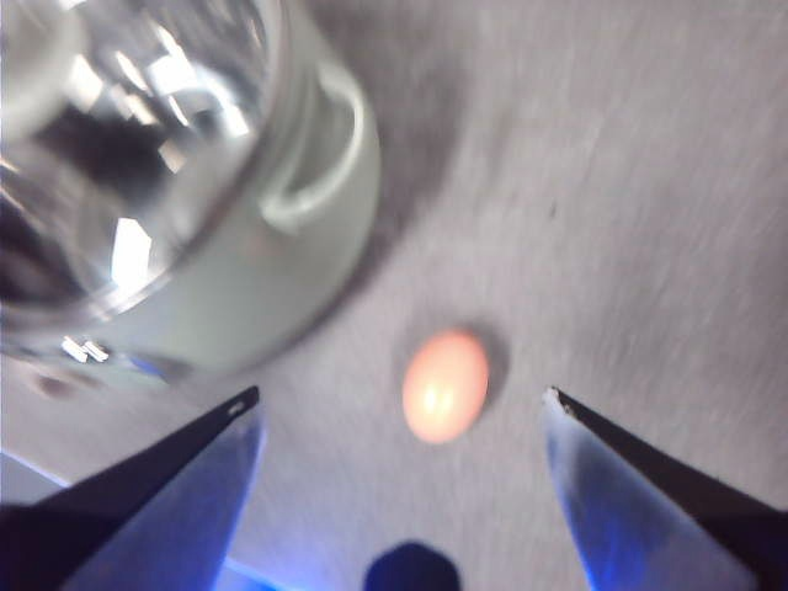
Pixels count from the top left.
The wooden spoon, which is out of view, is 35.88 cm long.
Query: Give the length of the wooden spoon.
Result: The wooden spoon is 35.88 cm long.
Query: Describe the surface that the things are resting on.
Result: A plain greyish surface
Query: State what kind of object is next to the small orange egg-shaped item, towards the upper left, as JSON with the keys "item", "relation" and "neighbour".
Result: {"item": "small orange egg-shaped item", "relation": "next to", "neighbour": "pot with a shiny lid"}
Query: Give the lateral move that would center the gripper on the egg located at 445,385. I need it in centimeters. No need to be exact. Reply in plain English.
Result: Approximately 2 cm right.
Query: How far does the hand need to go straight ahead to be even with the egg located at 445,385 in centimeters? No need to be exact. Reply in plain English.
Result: It's 13 cm.
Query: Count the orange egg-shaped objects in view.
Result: Just one
